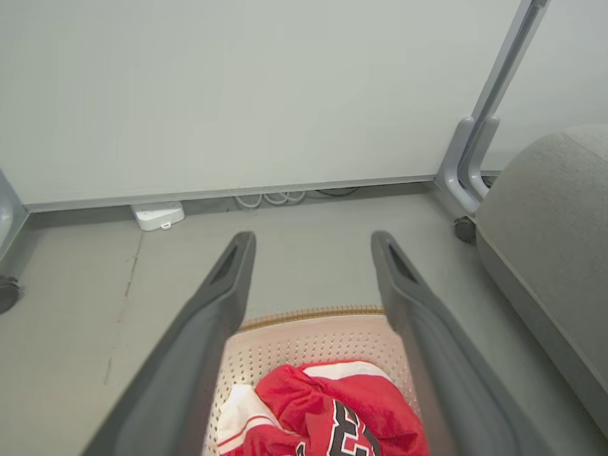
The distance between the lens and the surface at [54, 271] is 23.2 inches.
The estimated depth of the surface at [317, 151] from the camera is 26.0 inches.
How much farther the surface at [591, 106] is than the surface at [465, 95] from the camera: 3.9 inches.
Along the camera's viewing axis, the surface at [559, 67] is 25.2 inches out.
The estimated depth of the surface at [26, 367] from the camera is 18.3 inches.
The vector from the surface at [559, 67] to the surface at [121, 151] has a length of 37.1 inches.
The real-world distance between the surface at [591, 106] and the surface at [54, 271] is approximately 51.0 inches.
